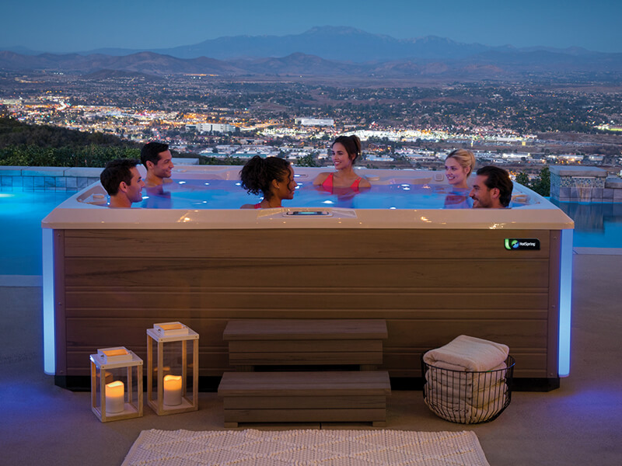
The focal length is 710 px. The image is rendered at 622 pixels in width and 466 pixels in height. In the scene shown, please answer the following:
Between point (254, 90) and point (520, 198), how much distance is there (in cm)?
647

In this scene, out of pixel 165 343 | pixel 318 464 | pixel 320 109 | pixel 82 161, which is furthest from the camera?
pixel 320 109

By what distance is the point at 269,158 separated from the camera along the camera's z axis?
9.11 ft

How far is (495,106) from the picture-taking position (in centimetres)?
802

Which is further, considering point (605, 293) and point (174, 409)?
point (605, 293)

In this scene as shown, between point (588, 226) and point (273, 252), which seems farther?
point (588, 226)

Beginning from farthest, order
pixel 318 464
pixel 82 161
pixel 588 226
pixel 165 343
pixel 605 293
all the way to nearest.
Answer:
pixel 82 161
pixel 588 226
pixel 605 293
pixel 165 343
pixel 318 464

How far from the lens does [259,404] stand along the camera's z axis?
2037 millimetres

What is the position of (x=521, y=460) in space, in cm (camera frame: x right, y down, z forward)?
(55, 59, 186)

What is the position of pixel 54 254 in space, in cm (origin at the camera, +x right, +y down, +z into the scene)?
(-82, 7, 226)

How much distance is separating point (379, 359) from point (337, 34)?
6727mm

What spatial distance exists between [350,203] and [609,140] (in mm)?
4895

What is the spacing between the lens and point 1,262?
4227mm

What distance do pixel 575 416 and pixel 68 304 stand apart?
63.4 inches

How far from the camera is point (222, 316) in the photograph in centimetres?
230

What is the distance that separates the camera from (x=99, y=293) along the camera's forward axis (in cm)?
229

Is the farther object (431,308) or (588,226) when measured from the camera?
(588,226)

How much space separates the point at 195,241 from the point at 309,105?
618cm

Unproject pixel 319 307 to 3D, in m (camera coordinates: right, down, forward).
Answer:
(0.03, 0.24, 2.31)

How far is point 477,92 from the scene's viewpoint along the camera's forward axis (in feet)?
27.3

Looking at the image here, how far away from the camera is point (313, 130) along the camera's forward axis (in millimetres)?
7637

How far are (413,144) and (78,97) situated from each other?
14.3 feet

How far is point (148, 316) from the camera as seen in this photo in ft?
7.57
